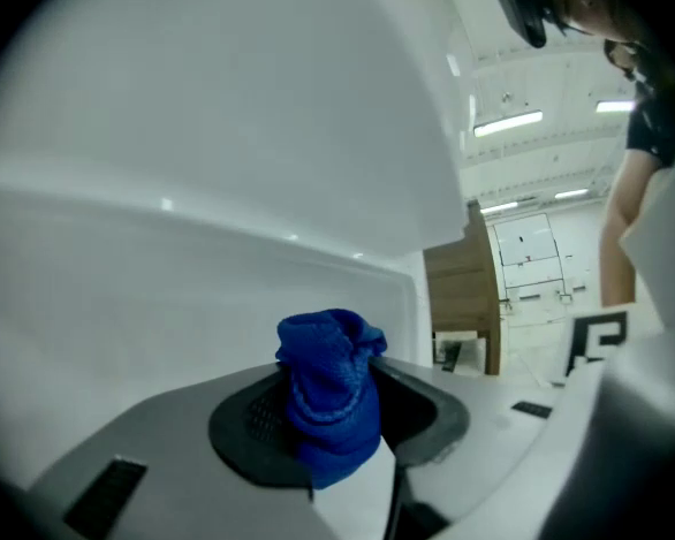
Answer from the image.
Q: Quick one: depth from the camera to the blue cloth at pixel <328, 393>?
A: Roughly 7.8cm.
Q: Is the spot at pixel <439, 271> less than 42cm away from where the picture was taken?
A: no
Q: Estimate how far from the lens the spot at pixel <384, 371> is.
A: Depth: 8.3cm.
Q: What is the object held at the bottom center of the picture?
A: It is a bunched-up piece of cloth.
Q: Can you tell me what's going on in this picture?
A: A gripper holds a crumpled piece of fabric beside a large, glossy white surface, with a person at the right and a bright room with ceiling lights behind.
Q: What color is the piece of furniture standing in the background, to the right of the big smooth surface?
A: It is brown, like wood.
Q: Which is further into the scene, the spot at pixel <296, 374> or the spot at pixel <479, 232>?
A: Looks like the spot at pixel <479, 232>.
